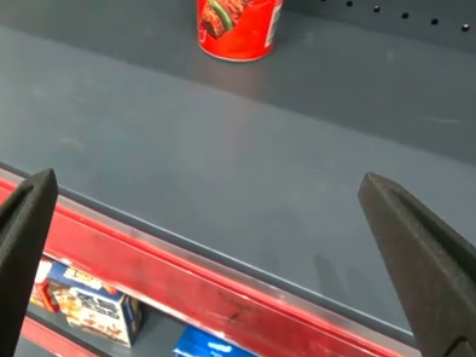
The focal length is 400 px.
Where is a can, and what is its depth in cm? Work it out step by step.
Pixel: (239, 3)
Edges: (197, 19), (277, 19)
Size in the image = 277 − 197 = 80 px
Physical size ≈ 6.3 cm
Distance = focal length × physical size / size in the image = 400 × 6.3 / 80 = 31.5 cm
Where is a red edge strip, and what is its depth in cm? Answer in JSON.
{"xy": [325, 353], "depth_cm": 20.1}
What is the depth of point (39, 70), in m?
0.308
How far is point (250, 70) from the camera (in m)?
0.316
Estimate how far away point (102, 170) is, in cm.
24.8
